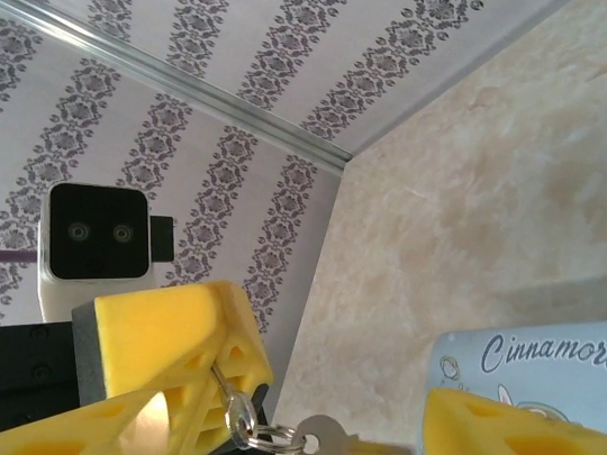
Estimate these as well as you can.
**Question:** Between the spot at [23, 174] and the spot at [588, 184], which is further from where the shot was taken?
**Answer:** The spot at [23, 174] is deeper.

**Question:** Given the spot at [106, 201] and the spot at [477, 392], return the one farther from the camera.
**Answer:** The more distant is the spot at [477, 392].

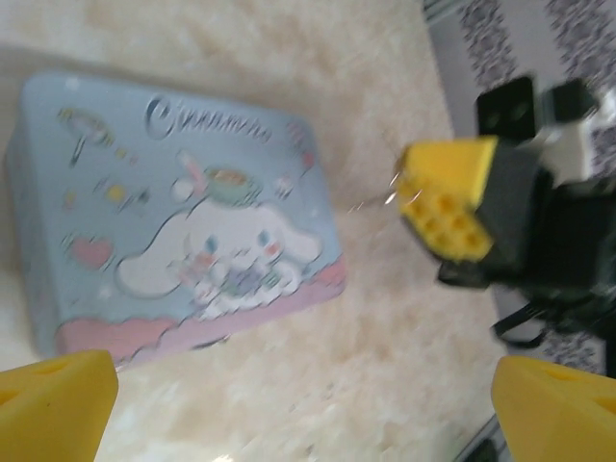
**Question:** Between the spot at [501, 15] and the tin at [174, 212], which is further from where the shot was taken?
**Answer:** The spot at [501, 15] is deeper.

**Question:** Given the spot at [281, 88] and the spot at [243, 120], return the one farther from the camera.
**Answer:** The more distant is the spot at [281, 88].

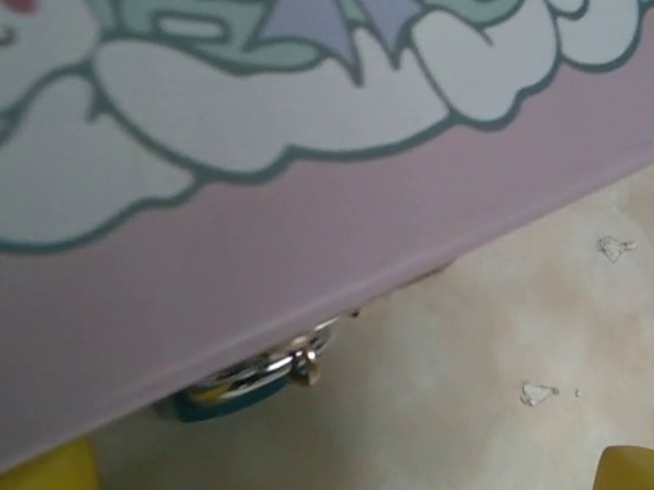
**Question:** Between the padlock at [239, 385] and the spot at [393, 293], which is further from where the shot was taken?
**Answer:** The spot at [393, 293] is deeper.

**Question:** Given the spot at [651, 473] and the spot at [578, 215], return the one farther from the camera.
**Answer:** The more distant is the spot at [578, 215].

